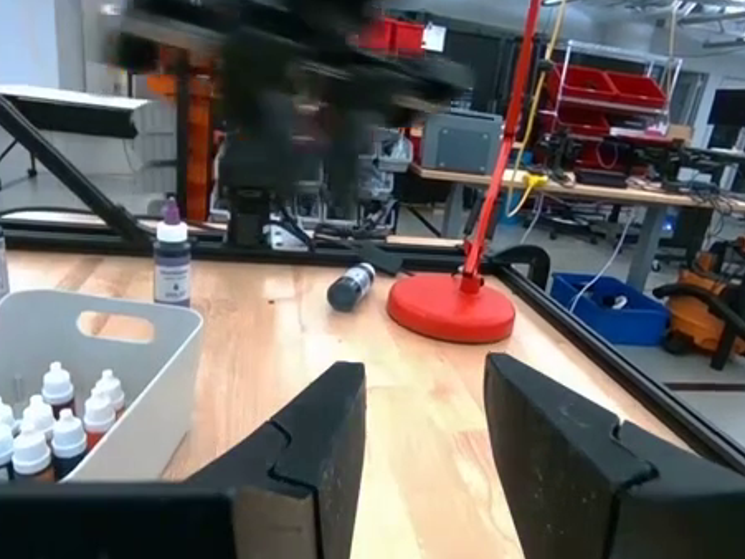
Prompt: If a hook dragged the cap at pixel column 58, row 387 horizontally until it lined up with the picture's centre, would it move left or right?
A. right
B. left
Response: A

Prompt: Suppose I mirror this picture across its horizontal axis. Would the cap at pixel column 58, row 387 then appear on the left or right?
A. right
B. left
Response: B

